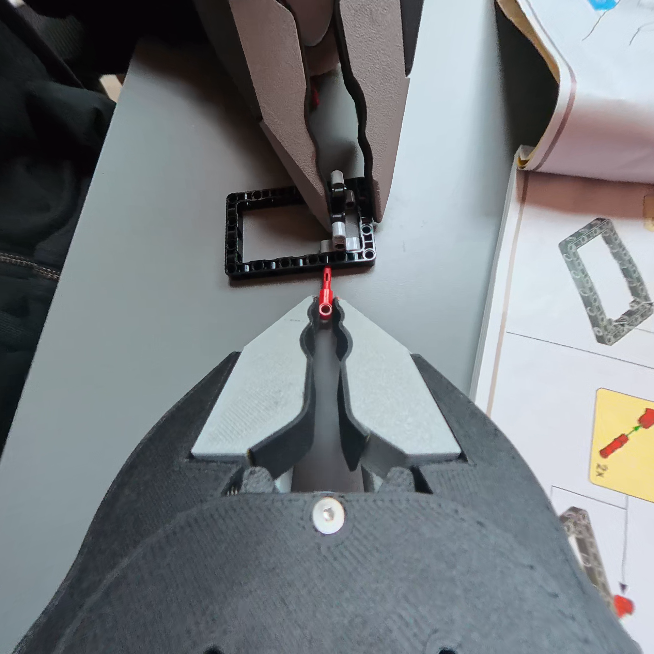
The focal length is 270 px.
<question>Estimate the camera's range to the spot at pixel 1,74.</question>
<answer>approximately 0.172 m</answer>
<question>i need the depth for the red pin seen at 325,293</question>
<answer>approximately 0.147 m</answer>
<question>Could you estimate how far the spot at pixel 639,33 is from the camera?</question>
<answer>approximately 0.143 m</answer>
